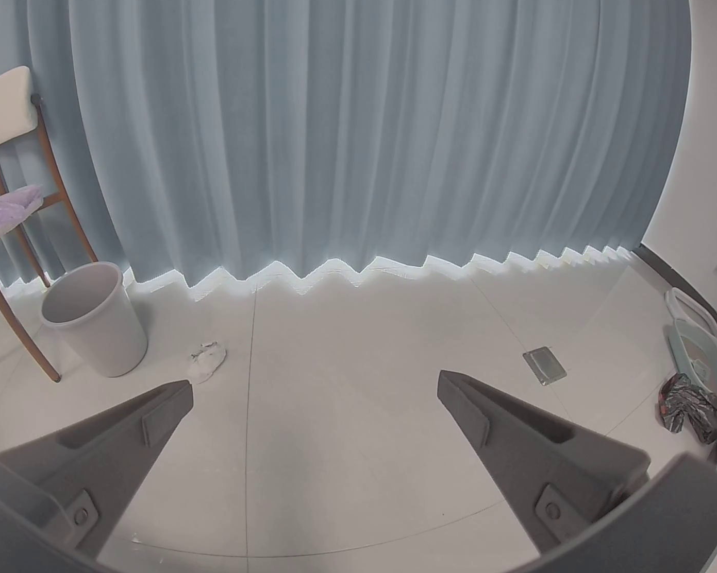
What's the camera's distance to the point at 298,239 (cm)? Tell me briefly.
The distance between the lens and the point at 298,239 is 76.8 cm.
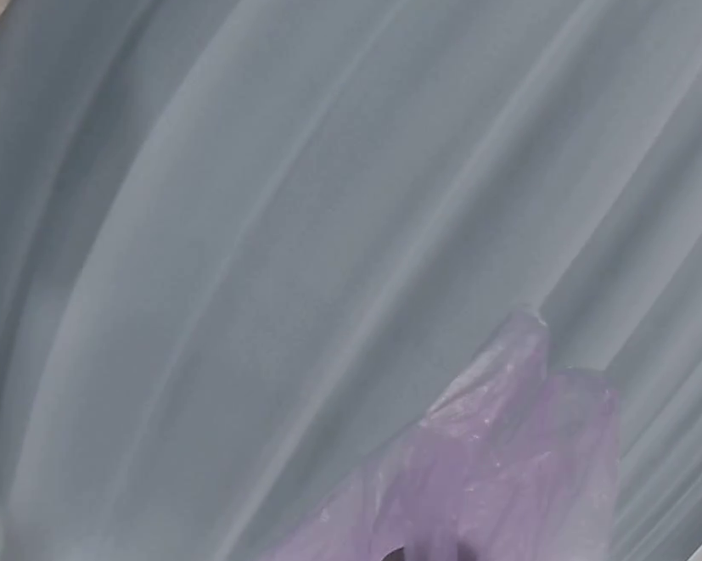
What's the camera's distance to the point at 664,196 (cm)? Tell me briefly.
The distance between the lens and the point at 664,196 is 52.1 cm.
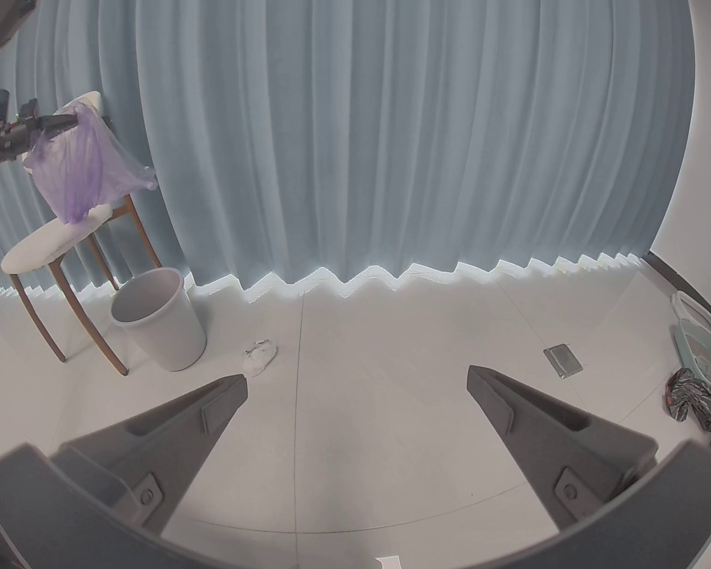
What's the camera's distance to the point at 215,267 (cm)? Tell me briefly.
The distance between the lens and the point at 215,267 is 87.2 cm.
